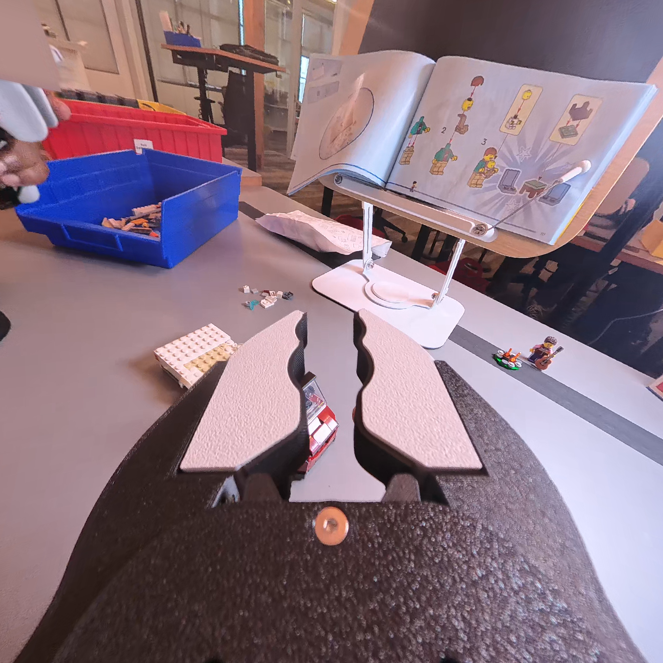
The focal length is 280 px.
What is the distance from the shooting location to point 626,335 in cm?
152.3

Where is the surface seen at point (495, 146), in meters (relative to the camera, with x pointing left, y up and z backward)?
(-0.160, 0.180, -0.272)

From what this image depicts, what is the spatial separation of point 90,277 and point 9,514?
11.95 inches

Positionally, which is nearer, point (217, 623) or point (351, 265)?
point (217, 623)

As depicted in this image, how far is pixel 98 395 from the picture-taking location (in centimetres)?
24.8

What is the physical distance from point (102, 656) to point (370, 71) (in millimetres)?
442

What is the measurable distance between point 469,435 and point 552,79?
34.0 cm

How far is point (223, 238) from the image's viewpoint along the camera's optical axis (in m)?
0.539

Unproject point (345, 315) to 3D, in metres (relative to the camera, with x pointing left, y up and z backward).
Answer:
(-0.021, 0.023, -0.405)

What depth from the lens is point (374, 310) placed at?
421mm

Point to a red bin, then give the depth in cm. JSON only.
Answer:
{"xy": [136, 129], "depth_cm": 67.8}

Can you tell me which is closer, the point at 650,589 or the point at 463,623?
the point at 463,623

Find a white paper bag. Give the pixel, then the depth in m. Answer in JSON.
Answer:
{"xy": [323, 229], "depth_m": 0.519}

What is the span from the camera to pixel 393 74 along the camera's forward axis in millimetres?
294

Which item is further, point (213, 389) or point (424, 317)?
point (424, 317)

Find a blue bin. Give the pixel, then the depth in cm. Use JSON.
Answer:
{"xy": [143, 201], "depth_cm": 58.9}

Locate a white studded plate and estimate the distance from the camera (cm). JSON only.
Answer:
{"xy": [193, 348], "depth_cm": 27.9}

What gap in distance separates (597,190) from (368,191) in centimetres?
21.9

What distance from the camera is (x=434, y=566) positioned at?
0.147ft

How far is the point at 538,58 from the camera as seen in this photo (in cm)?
24.8

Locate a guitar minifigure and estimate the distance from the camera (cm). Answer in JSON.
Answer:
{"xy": [543, 351], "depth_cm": 37.5}

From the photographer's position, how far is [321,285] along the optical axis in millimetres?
455
